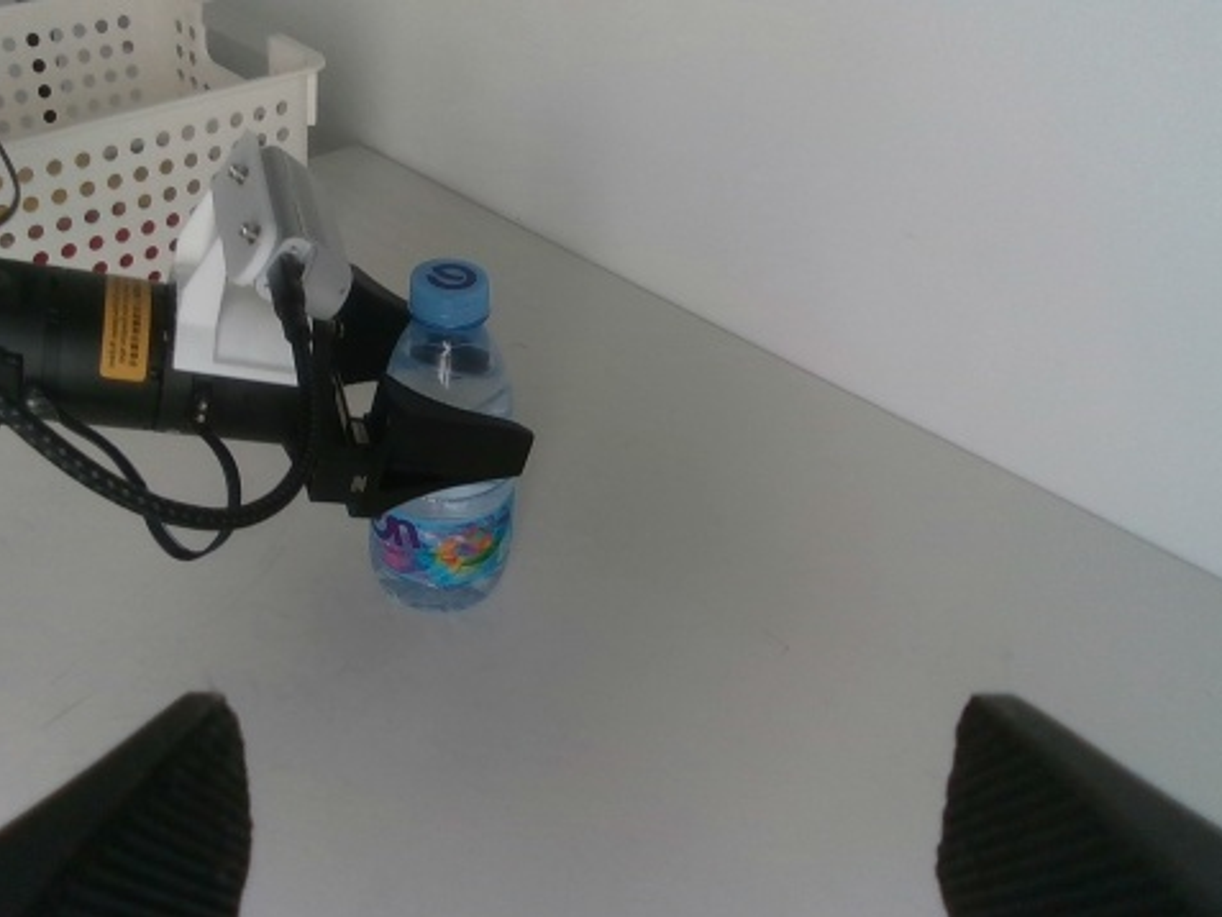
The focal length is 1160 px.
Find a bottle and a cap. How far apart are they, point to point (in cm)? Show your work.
Bottle: at (444, 534), depth ≈ 48.0 cm
Cap: at (449, 303), depth ≈ 42.9 cm
Difference across the image ≈ 8.9 cm
Depth difference = 48.0 - 42.9 = 5.1 cm
Total distance = √(difference across the image² + depth difference²) = √(8.9² + 5.1²) = 10.3 cm
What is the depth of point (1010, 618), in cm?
55.1
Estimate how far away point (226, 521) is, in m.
0.401
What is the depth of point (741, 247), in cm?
70.2
